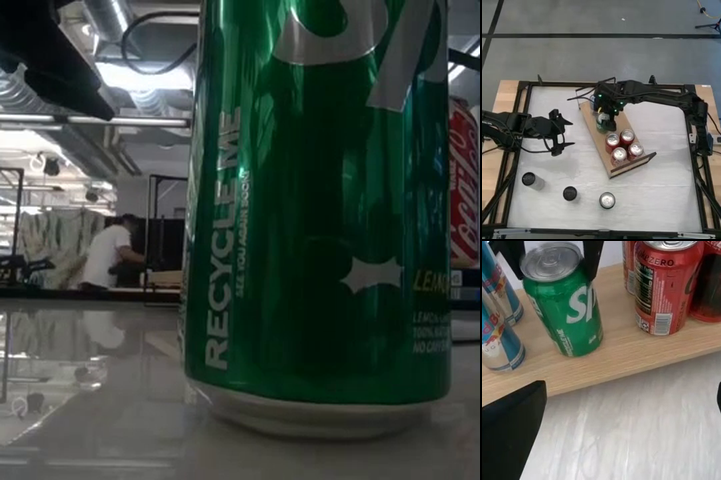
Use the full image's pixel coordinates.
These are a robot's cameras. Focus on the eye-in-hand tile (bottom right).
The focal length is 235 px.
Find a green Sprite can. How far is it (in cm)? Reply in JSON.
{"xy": [564, 299], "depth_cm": 20.1}
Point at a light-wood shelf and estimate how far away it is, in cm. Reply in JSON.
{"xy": [659, 357], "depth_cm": 27.6}
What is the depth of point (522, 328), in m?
0.327
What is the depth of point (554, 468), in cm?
26.7
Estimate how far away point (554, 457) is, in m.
0.273
